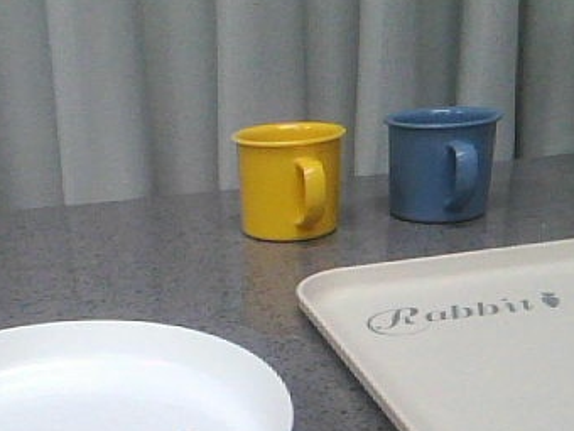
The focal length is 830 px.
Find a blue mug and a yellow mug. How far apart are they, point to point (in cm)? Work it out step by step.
Blue mug: pixel (439, 146), depth ≈ 55.4 cm
Yellow mug: pixel (291, 159), depth ≈ 53.9 cm
Offset across the image ≈ 10.1 cm
Depth offset = 55.4 - 53.9 = 1.5 cm
Total distance = √(offset across the image² + depth offset²) = √(10.1² + 1.5²) = 10.2 cm
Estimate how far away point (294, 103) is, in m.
0.720
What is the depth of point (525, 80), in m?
0.738
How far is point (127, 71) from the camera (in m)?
0.687
